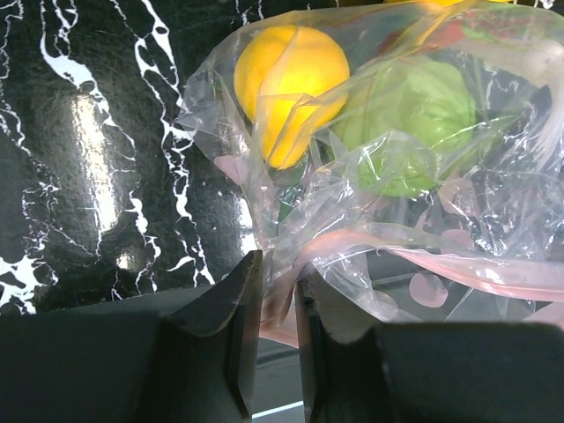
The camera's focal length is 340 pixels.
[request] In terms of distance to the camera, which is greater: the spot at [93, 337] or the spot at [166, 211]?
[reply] the spot at [166, 211]
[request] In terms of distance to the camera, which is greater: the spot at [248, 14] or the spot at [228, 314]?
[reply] the spot at [248, 14]
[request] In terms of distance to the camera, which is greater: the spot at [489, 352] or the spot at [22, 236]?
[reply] the spot at [22, 236]
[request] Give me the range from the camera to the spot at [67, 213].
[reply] about 248 mm
